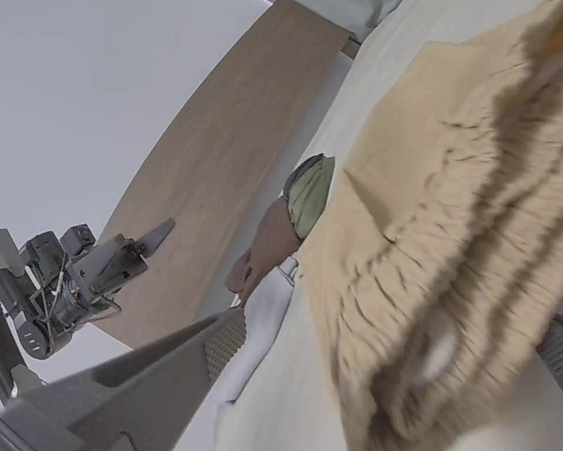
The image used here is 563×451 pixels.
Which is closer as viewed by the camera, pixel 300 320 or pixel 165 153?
pixel 300 320

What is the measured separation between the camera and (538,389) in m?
0.068

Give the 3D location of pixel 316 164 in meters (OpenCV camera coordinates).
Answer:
(0.062, -0.112, 0.562)

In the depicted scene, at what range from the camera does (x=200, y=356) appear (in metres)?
0.087

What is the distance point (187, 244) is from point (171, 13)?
3.213 feet

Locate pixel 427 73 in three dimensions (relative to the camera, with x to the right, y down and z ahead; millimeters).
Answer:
(114, -123, 204)

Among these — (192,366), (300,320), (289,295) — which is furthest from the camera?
(289,295)

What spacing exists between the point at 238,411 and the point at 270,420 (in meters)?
0.152

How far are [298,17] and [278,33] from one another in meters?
0.138

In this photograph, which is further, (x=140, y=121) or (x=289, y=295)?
(x=140, y=121)

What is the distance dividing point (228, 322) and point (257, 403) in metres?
0.332

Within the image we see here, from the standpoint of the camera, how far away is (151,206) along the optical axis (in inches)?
40.22

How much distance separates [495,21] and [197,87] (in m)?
1.152

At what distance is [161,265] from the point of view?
100.4 cm

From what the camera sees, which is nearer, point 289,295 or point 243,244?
point 289,295

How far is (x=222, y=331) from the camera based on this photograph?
0.099 m

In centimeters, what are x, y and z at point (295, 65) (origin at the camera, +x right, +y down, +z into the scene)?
(2.7, -64.5, 114.2)

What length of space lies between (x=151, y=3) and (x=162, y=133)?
64.2cm

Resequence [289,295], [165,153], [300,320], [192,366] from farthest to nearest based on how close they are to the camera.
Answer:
1. [165,153]
2. [289,295]
3. [300,320]
4. [192,366]

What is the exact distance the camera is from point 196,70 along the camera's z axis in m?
1.151

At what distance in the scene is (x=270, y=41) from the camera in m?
1.139

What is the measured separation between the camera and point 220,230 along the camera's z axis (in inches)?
40.81

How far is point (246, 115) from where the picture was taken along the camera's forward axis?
1094 millimetres
